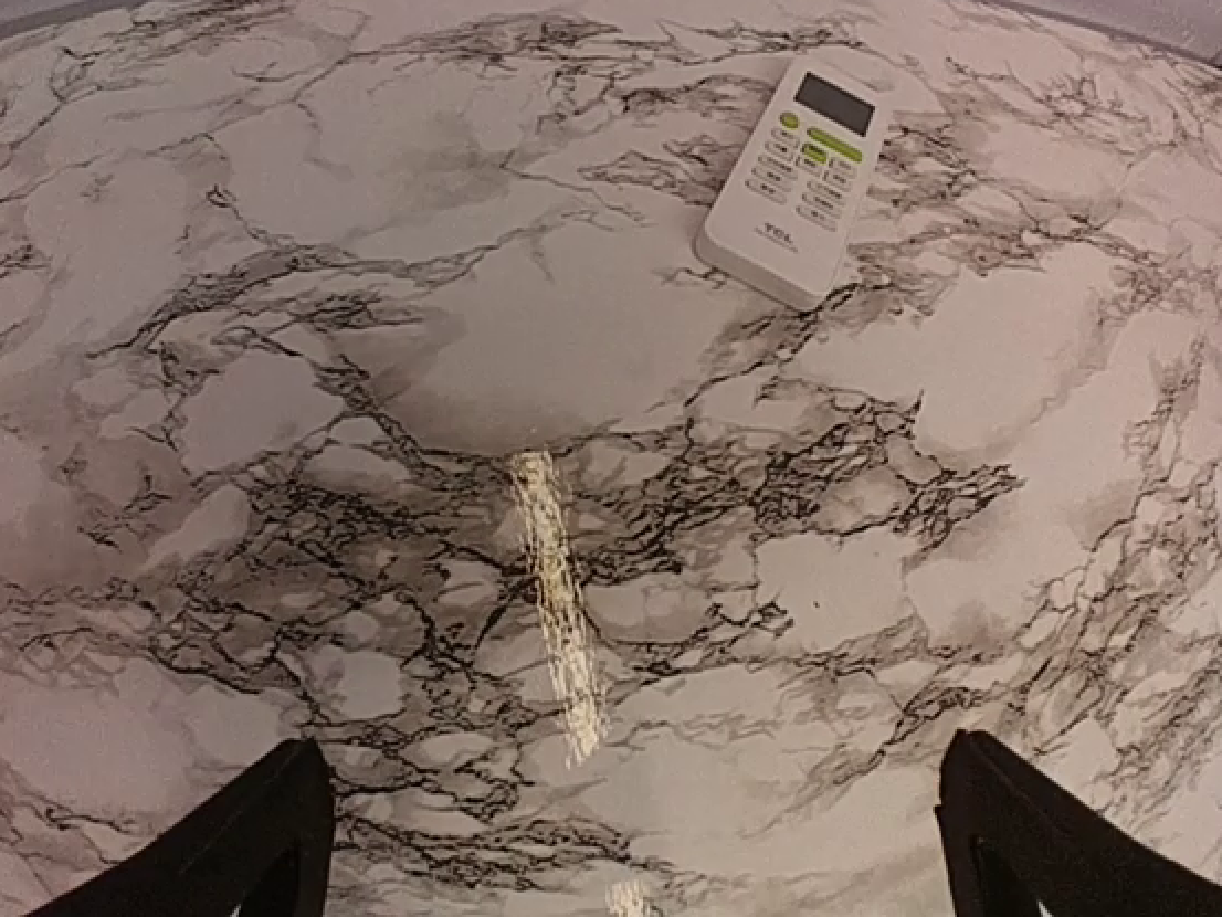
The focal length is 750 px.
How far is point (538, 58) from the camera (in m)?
0.318
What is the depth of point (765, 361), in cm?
27.5
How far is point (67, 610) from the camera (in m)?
0.188
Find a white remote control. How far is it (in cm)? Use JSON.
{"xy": [774, 230], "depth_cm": 28.1}
